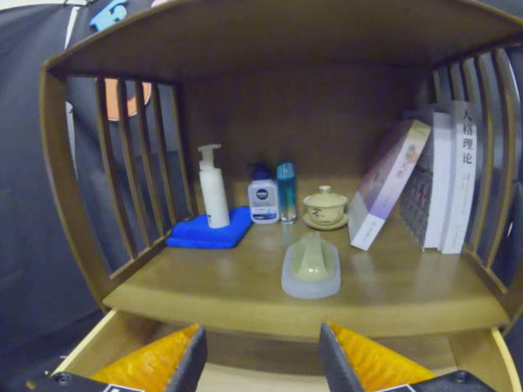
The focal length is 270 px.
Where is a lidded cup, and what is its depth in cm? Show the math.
Location: (324, 207)
Edges: (303, 208), (345, 208)
Span in the image = 345 - 303 = 42 px
Physical span ≈ 7.6 cm
Distance = focal length · physical span / span in the image = 270 · 7.6 / 42 = 48.9 cm
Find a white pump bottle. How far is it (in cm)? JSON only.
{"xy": [213, 189], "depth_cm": 49.4}
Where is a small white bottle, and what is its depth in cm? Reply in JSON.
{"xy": [263, 199], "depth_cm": 52.4}
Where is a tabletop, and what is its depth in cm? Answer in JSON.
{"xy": [413, 294], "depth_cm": 28.1}
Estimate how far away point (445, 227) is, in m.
0.34
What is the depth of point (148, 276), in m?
0.38
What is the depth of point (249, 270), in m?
0.38
